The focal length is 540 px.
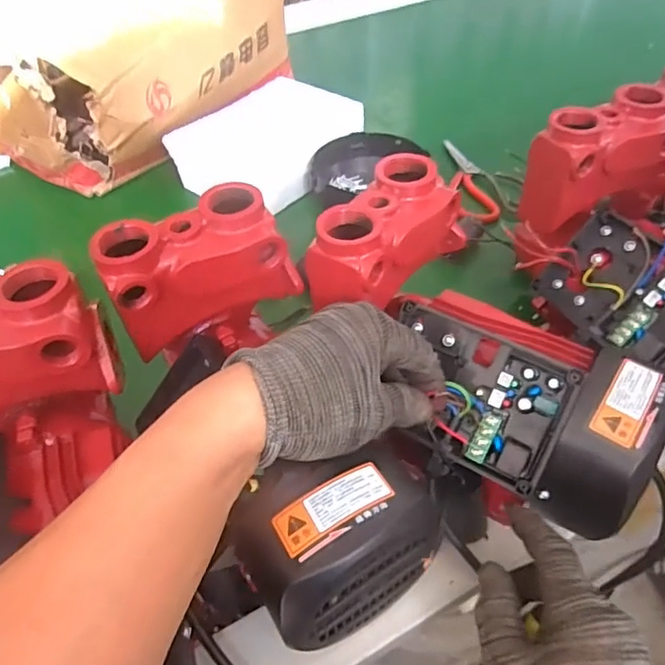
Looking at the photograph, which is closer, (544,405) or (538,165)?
(544,405)

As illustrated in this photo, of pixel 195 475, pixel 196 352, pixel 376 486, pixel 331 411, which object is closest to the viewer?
pixel 195 475

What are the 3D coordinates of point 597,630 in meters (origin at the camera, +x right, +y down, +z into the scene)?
(0.138, 0.155, 0.282)

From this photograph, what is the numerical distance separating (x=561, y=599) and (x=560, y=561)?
0.074 ft

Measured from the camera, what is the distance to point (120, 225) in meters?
0.340

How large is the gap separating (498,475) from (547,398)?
0.059 m

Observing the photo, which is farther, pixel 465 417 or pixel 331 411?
pixel 465 417

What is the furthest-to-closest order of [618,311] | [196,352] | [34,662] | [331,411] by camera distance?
[618,311]
[196,352]
[331,411]
[34,662]

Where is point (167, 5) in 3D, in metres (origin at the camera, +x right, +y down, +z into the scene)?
(-0.258, -0.512, 0.848)

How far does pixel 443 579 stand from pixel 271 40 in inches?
29.59

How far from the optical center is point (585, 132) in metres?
0.408

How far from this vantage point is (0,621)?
0.195m

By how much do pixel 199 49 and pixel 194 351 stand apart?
0.476 meters

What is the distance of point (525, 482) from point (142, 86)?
0.571m

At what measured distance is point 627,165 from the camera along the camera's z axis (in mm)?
439

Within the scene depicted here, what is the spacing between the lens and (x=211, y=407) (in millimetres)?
251

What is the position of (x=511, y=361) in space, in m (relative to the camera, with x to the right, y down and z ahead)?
(0.115, 0.019, 0.347)

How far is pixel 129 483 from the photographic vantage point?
9.13 inches

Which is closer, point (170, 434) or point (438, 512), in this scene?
point (170, 434)

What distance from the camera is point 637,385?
34.5cm

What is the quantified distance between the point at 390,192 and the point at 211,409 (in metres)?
0.196

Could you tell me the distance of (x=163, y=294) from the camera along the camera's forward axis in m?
0.334

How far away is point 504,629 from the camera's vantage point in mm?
311
